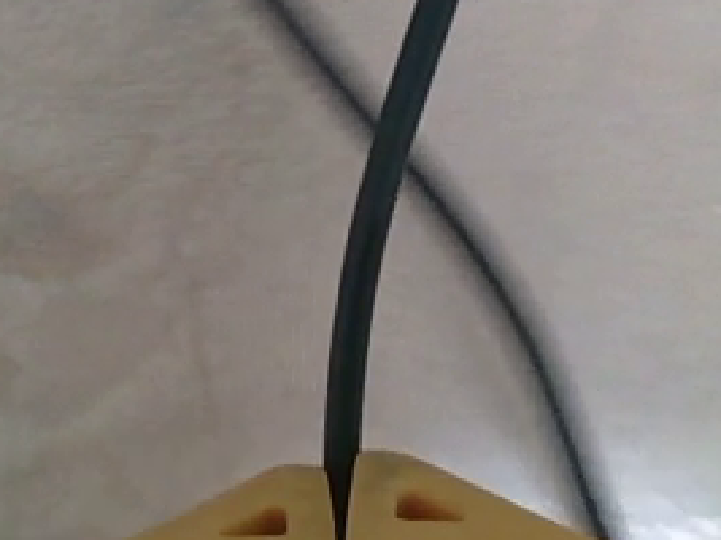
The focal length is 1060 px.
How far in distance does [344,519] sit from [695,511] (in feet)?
0.201

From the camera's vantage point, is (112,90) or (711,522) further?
(711,522)

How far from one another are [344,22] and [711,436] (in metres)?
0.064

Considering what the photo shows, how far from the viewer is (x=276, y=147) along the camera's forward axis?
4.36 inches

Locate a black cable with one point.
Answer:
(422,22)

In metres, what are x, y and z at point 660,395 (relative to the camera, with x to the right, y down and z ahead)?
(0.034, 0.014, 0.124)

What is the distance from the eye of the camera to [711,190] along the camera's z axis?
0.120 metres

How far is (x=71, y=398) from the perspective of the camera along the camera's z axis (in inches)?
4.46

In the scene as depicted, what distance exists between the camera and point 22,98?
0.105 m

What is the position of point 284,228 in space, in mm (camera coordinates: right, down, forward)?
(-8, -5, 113)

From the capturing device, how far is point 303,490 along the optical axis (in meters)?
0.088

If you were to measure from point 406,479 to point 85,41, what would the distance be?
54 millimetres

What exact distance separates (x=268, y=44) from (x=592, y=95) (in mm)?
36

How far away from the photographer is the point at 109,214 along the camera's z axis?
0.360ft

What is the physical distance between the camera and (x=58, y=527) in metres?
0.116

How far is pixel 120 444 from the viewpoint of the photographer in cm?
11.5
